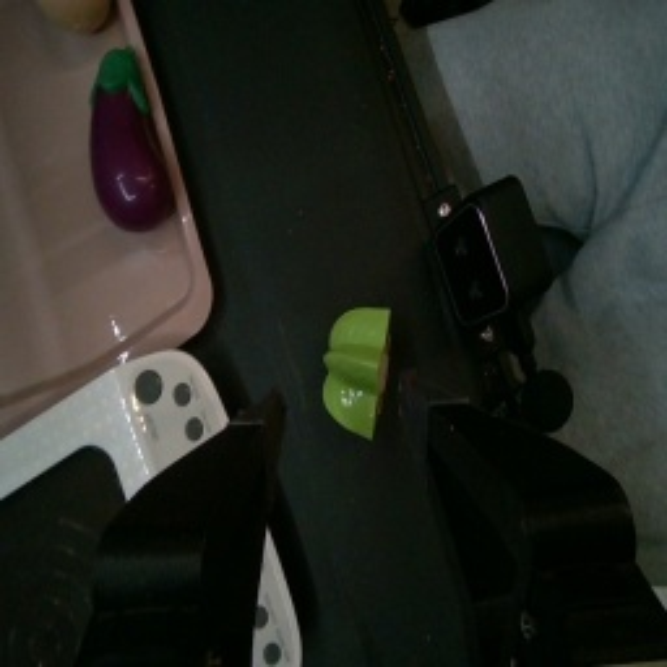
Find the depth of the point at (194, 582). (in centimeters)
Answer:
It's 6.8 cm away.
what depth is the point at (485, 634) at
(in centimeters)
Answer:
9.8 cm, roughly.
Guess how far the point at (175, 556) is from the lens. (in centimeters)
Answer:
About 6.9 cm from the camera.
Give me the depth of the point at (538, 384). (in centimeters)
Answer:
Estimated at 20.4 cm.
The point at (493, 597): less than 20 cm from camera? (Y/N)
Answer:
Y
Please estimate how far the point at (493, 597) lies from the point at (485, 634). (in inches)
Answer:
Roughly 0.3 in in a straight line.
